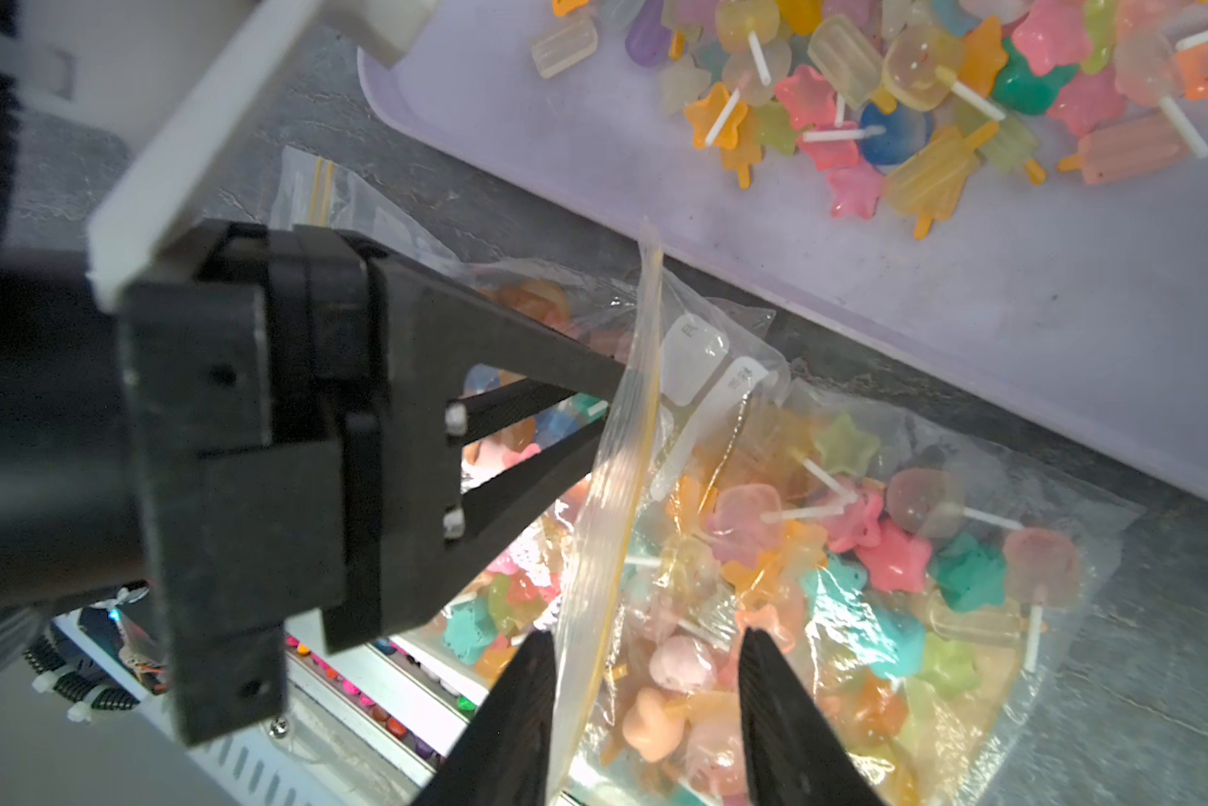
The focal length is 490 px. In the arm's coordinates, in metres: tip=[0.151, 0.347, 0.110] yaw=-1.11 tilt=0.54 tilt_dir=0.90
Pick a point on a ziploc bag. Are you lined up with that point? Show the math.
Ziploc bag: at (835, 525)
Going straight down, the gripper lands at: (695, 552)
Offset right in the image ≈ 0.046 m
Offset up in the image ≈ 0.009 m
Image right, in the arm's axes = (cos(yaw), sin(yaw)) = (cos(-1.11), sin(-1.11)) = (0.445, -0.896)
Image up, in the arm's axes = (-sin(yaw), cos(yaw)) = (0.896, 0.445)
Move = offset right × image right + offset up × image up = 0.046 × (0.445, -0.896) + 0.009 × (0.896, 0.445) = (0.029, -0.037) m
Goal = tip + move = (0.151, 0.347) + (0.029, -0.037) = (0.180, 0.310) m
Distance to move = √(0.029² + (-0.037)²) = 0.047 m
Lined up (within 0.02 m)? 0.047 ≥ 0.02, so no
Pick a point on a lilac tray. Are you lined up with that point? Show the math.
Lilac tray: at (1131, 312)
Going straight down, the gripper lands at: (695, 552)
Offset right in the image ≈ 0.135 m
Offset up in the image ≈ 0.075 m
Image right, in the arm's axes = (cos(yaw), sin(yaw)) = (cos(-1.11), sin(-1.11)) = (0.445, -0.896)
Image up, in the arm's axes = (-sin(yaw), cos(yaw)) = (0.896, 0.445)
Move = offset right × image right + offset up × image up = 0.135 × (0.445, -0.896) + 0.075 × (0.896, 0.445) = (0.127, -0.088) m
Goal = tip + move = (0.151, 0.347) + (0.127, -0.088) = (0.278, 0.259) m
Distance to move = √(0.127² + (-0.088)²) = 0.155 m
Lined up (within 0.02 m)? 0.155 ≥ 0.02, so no
